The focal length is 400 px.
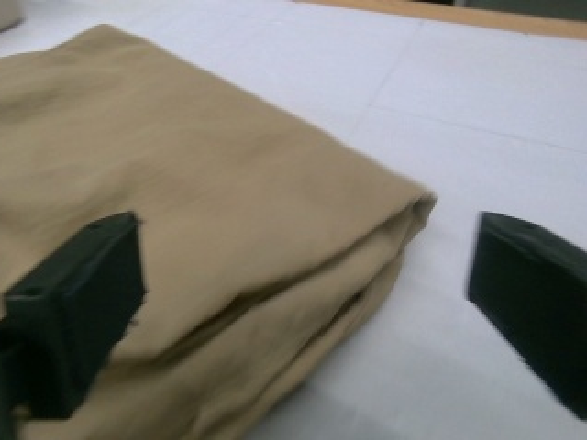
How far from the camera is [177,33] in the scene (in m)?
0.334

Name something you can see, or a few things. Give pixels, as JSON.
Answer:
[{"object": "garment", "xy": [162, 175]}]

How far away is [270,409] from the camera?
0.422 feet

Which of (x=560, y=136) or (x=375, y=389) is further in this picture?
(x=560, y=136)

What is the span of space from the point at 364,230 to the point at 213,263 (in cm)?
6.0

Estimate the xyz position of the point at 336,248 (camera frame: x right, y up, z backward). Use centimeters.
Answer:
(1.6, -1.1, -15.0)

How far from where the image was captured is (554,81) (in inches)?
10.72

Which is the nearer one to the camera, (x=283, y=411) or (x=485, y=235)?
(x=485, y=235)

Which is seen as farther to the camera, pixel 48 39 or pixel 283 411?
pixel 48 39

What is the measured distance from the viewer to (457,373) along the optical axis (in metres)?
0.138

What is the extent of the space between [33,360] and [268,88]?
23.6 cm

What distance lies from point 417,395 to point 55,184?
0.175m

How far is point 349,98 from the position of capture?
260 millimetres

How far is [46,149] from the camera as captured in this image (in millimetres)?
204

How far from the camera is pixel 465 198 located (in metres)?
0.196

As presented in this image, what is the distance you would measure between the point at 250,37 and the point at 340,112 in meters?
0.131

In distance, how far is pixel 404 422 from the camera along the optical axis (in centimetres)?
12.7

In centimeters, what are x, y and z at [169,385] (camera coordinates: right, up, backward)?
(-3.8, -5.1, -12.0)
